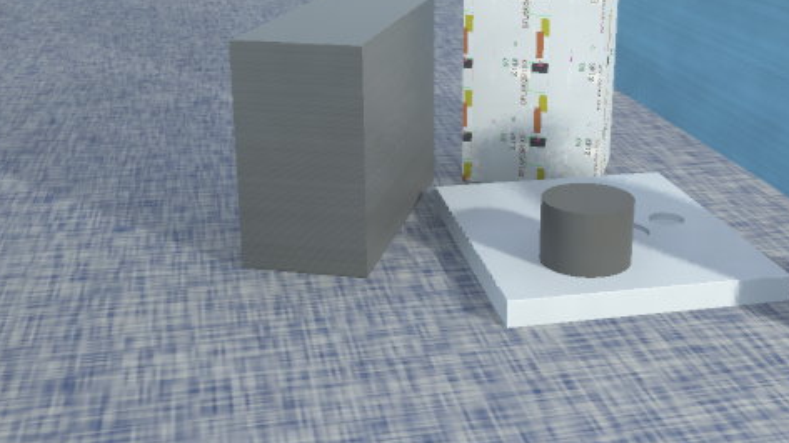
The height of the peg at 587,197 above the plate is 3.4 cm.
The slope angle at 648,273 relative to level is 0°.
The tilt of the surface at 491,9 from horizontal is 90°.
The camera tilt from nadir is 69°.
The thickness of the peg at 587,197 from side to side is 4.8 cm.
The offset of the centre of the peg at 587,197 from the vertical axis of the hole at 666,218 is 8.2 cm.
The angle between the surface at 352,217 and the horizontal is 90°.
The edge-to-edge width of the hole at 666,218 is 2.1 cm.
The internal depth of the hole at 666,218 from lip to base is 0.4 cm.
